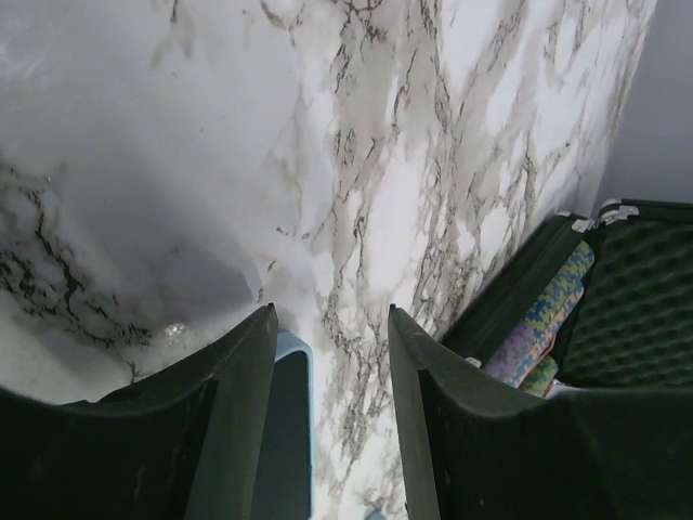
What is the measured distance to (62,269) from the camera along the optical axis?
0.103 metres

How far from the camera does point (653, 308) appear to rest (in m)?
0.432

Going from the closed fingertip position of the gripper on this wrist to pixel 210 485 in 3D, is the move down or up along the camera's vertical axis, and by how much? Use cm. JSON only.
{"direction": "down", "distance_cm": 2.4}

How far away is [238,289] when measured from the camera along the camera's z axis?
0.486 ft

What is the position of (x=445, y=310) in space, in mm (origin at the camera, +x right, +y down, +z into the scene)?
(66, 31, 293)

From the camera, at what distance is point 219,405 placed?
8.7 cm

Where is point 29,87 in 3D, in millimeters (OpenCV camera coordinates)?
(-65, -36, 85)

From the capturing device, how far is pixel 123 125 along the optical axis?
0.100 metres

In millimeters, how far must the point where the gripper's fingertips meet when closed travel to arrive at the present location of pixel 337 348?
66

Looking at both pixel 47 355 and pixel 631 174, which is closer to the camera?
pixel 47 355

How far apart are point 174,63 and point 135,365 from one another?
88 mm

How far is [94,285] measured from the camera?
0.111 metres

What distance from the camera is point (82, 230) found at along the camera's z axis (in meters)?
0.103

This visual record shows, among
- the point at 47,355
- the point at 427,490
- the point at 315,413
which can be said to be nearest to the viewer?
the point at 427,490

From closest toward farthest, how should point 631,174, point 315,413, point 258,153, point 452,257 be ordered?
point 258,153, point 315,413, point 452,257, point 631,174

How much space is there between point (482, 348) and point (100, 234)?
0.835 feet

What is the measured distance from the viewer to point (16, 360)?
10.4 centimetres

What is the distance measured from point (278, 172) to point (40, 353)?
84mm

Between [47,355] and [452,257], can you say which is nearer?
[47,355]

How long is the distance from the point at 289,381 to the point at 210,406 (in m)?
0.090

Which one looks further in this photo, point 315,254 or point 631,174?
point 631,174

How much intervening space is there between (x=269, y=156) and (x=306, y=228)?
34mm

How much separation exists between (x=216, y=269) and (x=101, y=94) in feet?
0.197

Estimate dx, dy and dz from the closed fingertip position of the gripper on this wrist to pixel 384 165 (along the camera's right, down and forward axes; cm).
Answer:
(2.1, -6.1, 3.0)

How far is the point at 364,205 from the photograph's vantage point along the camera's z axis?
17.9cm

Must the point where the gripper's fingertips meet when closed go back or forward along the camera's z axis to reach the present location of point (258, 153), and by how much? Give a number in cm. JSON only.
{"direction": "back", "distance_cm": 1.8}

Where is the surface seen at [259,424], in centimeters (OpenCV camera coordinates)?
(-2.6, 4.6, 12.3)
